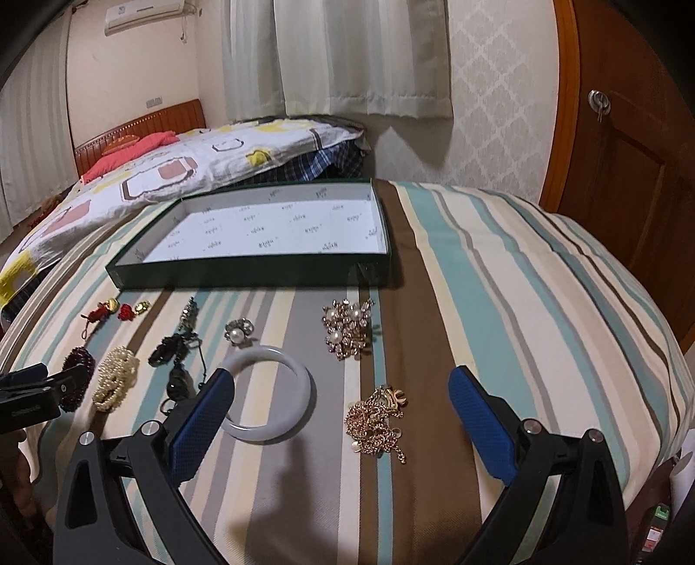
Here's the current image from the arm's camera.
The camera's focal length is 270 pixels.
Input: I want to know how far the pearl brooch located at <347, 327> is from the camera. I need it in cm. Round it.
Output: 19 centimeters
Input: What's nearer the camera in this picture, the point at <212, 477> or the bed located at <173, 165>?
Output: The point at <212, 477>
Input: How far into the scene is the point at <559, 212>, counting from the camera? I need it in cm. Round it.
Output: 56 centimeters
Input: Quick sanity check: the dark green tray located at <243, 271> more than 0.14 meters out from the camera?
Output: Yes
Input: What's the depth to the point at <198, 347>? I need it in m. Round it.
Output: 0.19 meters
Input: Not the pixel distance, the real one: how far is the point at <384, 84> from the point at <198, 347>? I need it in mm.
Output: 968 millimeters
